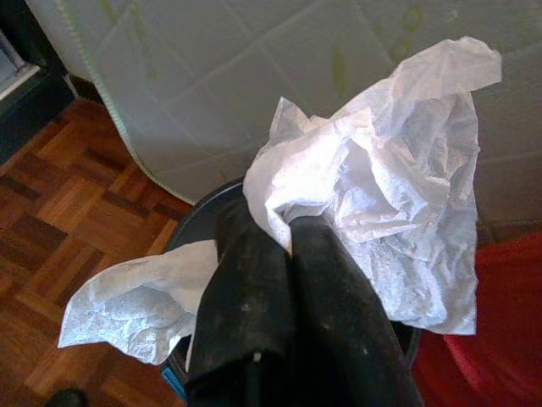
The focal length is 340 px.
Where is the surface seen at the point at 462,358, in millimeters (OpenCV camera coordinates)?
(184, 151, 324)

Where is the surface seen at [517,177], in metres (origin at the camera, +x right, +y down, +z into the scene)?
(0.225, -0.020, 0.308)

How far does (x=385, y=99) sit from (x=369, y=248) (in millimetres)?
49

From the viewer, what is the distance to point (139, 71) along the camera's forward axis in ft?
1.431

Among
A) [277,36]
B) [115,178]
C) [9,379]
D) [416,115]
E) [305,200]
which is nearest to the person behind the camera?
[305,200]

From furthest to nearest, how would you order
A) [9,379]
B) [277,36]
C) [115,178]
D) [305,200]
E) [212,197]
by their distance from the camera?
1. [115,178]
2. [9,379]
3. [212,197]
4. [277,36]
5. [305,200]

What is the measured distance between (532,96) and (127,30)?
1.301 ft

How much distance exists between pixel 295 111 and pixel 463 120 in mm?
57

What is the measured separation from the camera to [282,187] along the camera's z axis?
0.071m

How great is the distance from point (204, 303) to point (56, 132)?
0.979m

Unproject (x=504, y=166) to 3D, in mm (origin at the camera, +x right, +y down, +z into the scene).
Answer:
(211, -30, 305)

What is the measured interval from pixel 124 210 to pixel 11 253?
24.0 centimetres

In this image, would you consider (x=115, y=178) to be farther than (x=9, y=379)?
Yes

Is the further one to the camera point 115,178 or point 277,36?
point 115,178

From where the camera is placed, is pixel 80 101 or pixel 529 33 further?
pixel 80 101

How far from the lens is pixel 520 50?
227mm

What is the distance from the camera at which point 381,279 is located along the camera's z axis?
120mm

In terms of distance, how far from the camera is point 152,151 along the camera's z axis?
24.67 inches

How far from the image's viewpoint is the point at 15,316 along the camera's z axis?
64.4 cm

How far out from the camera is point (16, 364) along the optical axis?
60.2 centimetres

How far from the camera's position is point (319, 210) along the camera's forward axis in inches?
3.24

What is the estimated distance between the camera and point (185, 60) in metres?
0.378

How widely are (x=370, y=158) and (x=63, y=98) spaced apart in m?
1.004
